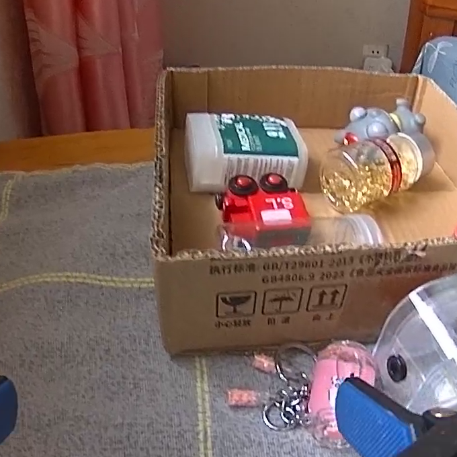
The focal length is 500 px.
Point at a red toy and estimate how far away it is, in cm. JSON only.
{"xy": [266, 214], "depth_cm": 30.3}
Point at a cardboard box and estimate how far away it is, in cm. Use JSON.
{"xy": [221, 301], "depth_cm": 25.1}
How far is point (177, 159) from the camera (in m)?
0.401
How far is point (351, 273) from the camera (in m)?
0.241
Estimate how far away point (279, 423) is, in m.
0.250
